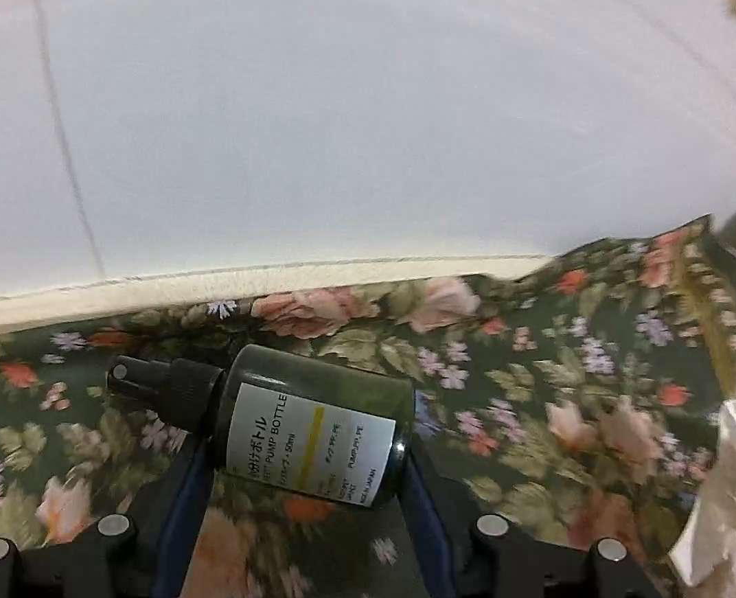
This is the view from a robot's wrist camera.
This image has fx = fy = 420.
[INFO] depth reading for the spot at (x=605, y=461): 20.5 cm
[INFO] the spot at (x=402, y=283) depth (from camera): 19.0 cm
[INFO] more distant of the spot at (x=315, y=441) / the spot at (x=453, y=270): The spot at (x=453, y=270)
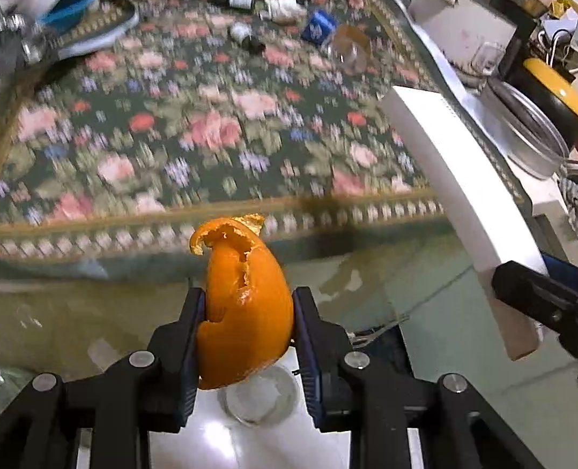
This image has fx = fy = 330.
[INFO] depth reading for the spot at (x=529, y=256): 13.9 cm
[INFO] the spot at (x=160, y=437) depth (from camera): 72.5 cm
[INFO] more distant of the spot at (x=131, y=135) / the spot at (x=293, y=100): The spot at (x=293, y=100)
